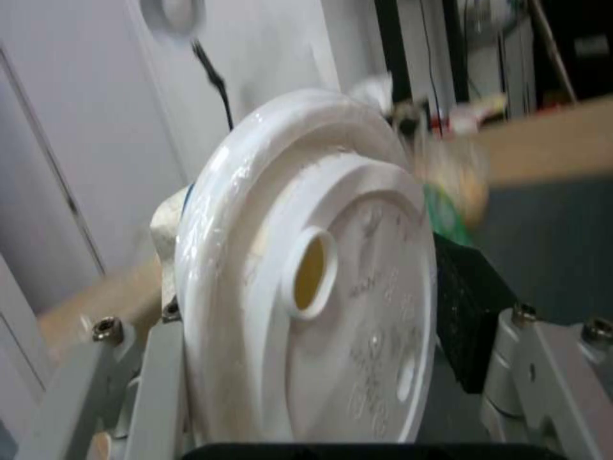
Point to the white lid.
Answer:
(306, 301)

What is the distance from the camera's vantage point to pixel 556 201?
0.311 metres

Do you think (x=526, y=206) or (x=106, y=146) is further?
(x=106, y=146)

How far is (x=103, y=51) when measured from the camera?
48.73 inches

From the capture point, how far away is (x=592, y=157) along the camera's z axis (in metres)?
0.357

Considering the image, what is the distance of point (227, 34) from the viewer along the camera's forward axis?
0.935 m

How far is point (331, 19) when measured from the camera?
0.740 meters

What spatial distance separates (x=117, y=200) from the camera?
1.329m

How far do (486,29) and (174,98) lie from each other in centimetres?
142.1

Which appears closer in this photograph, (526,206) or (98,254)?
(526,206)

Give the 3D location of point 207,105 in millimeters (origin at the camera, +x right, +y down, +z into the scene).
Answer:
(-370, -347, 1133)

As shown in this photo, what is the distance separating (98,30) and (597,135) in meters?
1.546

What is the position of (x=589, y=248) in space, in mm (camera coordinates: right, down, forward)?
(223, 10, 244)

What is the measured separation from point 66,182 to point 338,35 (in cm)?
118.2

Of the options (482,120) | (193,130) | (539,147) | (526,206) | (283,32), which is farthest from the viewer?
(193,130)

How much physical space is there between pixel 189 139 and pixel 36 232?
2.192 feet

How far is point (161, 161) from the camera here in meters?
1.385

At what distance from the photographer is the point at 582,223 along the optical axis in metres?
0.270
